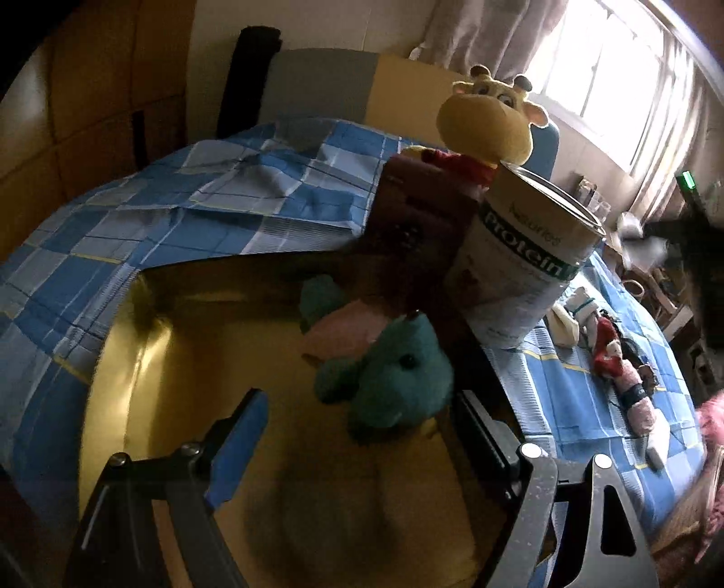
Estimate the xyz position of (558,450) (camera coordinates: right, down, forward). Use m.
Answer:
(0.183, 0.124, 0.184)

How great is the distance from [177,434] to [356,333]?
157 mm

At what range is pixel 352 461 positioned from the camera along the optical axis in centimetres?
17.5

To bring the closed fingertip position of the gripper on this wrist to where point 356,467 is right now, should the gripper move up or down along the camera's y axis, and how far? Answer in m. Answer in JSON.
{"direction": "down", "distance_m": 0.070}

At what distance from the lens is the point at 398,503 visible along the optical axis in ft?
0.519

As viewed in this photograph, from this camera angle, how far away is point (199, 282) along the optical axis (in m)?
0.226

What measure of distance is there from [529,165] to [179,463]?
46.12 inches

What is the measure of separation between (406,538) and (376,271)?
0.758ft

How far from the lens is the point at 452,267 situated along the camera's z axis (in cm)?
28.4

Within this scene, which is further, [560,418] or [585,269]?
[585,269]

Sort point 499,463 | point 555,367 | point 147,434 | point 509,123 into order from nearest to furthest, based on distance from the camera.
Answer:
point 499,463
point 147,434
point 509,123
point 555,367

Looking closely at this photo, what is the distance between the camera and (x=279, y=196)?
40.1cm

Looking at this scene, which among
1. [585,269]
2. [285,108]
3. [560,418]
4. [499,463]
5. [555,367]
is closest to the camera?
[499,463]

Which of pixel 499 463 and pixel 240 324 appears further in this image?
pixel 240 324

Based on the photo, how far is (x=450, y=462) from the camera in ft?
0.601

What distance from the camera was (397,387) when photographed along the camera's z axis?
157 mm

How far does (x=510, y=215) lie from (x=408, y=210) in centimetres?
10.9

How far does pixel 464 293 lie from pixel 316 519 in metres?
0.236

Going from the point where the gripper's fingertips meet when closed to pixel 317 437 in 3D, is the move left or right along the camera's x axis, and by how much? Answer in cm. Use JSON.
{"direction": "left", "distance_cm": 2.9}

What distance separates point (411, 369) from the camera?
16.3cm

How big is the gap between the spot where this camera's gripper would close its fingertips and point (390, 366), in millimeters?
38

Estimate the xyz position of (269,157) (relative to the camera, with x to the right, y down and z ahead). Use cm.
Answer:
(-18.2, -32.0, 47.8)

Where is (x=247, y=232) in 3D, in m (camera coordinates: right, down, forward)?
(-0.145, -0.107, 0.329)

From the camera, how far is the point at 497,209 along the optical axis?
0.209 m

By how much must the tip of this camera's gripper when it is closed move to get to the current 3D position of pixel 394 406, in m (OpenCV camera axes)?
(0.021, 0.019, 0.026)

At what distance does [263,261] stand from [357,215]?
0.199 m

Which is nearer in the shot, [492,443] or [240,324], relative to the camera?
[492,443]
